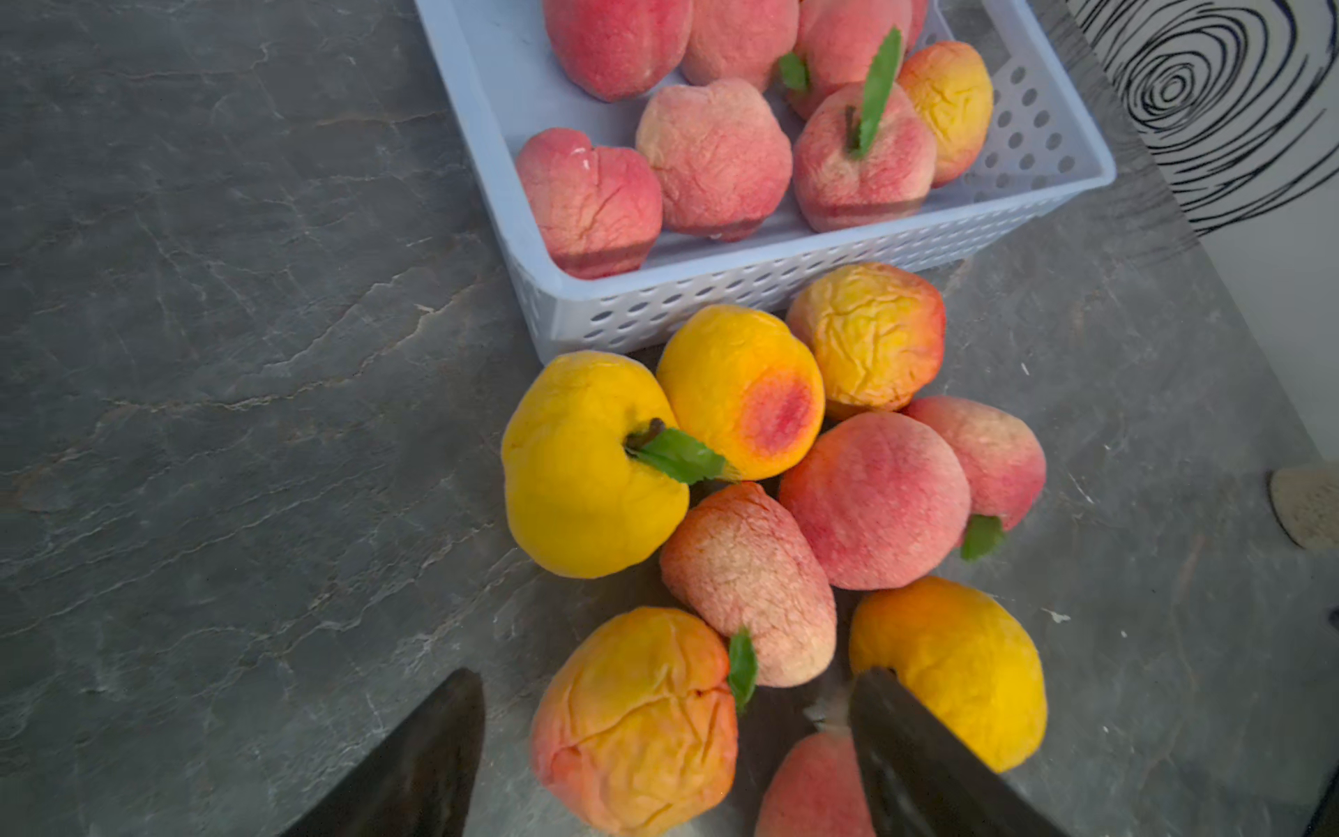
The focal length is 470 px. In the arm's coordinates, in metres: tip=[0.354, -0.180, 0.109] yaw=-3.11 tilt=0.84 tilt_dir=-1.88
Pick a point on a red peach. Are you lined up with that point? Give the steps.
Red peach: pixel (876, 495)
Spot straight below the gripper: (597, 648)
Offset right in the picture ≈ 0.098 m
Offset up in the picture ≈ 0.047 m
Picture right, in the arm's axes = (cos(yaw), sin(yaw)) = (cos(-3.11), sin(-3.11)) = (-1.000, -0.032)
Picture up, in the arm's axes = (-sin(yaw), cos(yaw)) = (0.032, -1.000)
Move = offset right * picture right + offset up * picture up = 0.098 * (-1.000, -0.032) + 0.047 * (0.032, -1.000) = (-0.096, -0.050) m
Goal = tip + move = (0.354, -0.180) + (-0.096, -0.050) = (0.258, -0.230) m
Distance to move = sqrt((-0.096)^2 + (-0.050)^2) = 0.108 m
Lined up (within 0.02 m)? 0.108 >= 0.02, so no
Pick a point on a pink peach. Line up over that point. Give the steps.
Pink peach: pixel (741, 568)
Spot straight below the gripper: (597, 648)
Offset right in the picture ≈ 0.046 m
Offset up in the picture ≈ 0.024 m
Picture right, in the arm's axes = (cos(yaw), sin(yaw)) = (cos(-3.11), sin(-3.11)) = (-1.000, -0.032)
Picture up, in the arm's axes = (-sin(yaw), cos(yaw)) = (0.032, -1.000)
Move = offset right * picture right + offset up * picture up = 0.046 * (-1.000, -0.032) + 0.024 * (0.032, -1.000) = (-0.045, -0.025) m
Goal = tip + move = (0.354, -0.180) + (-0.045, -0.025) = (0.309, -0.205) m
Distance to move = sqrt((-0.045)^2 + (-0.025)^2) = 0.051 m
Lined up before the move (within 0.02 m)? 0.051 >= 0.02, so no
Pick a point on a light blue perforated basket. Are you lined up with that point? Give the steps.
Light blue perforated basket: pixel (1043, 158)
Spot straight below the gripper: (597, 648)
Offset right in the picture ≈ 0.254 m
Offset up in the picture ≈ 0.243 m
Picture right, in the arm's axes = (cos(yaw), sin(yaw)) = (cos(-3.11), sin(-3.11)) = (-1.000, -0.032)
Picture up, in the arm's axes = (-sin(yaw), cos(yaw)) = (0.032, -1.000)
Move = offset right * picture right + offset up * picture up = 0.254 * (-1.000, -0.032) + 0.243 * (0.032, -1.000) = (-0.246, -0.251) m
Goal = tip + move = (0.354, -0.180) + (-0.246, -0.251) = (0.108, -0.431) m
Distance to move = sqrt((-0.246)^2 + (-0.251)^2) = 0.351 m
Lined up (within 0.02 m)? 0.351 >= 0.02, so no
